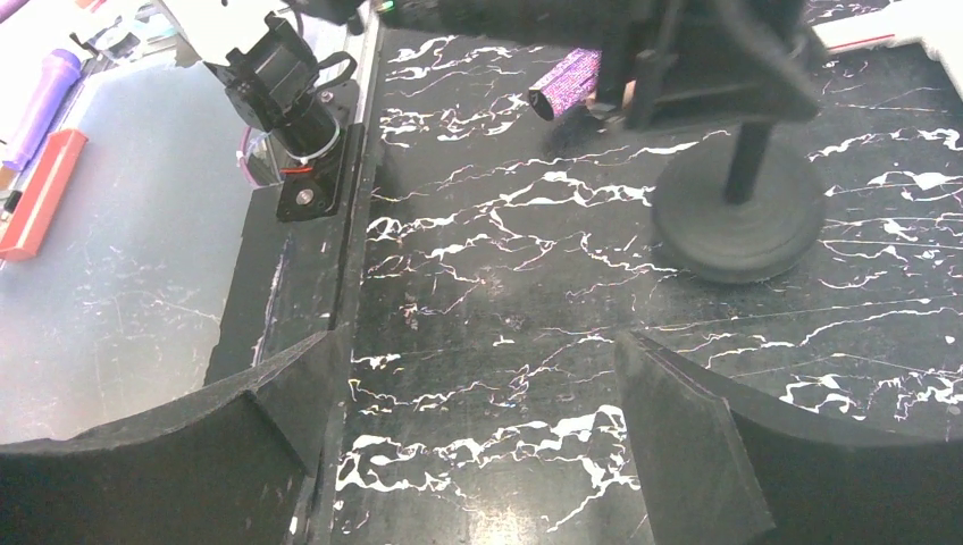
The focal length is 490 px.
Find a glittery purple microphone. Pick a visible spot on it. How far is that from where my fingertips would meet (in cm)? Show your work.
Where the fingertips would meet: at (476, 340), depth ≈ 14.9 cm
Glittery purple microphone: at (563, 90), depth ≈ 42.8 cm
Forward = object depth - fingertip depth = 42.8 - 14.9 = 27.9 cm
Right of the fingertips ≈ 7.3 cm
Down from the fingertips ≈ -18.3 cm
Total distance = sqrt(forward^2 + right^2 + down^2) = sqrt(27.9^2 + 7.3^2 + (-18.3)^2) = 34.2 cm
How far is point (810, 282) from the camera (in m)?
0.338
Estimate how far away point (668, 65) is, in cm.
21.4
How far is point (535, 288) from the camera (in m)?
0.396
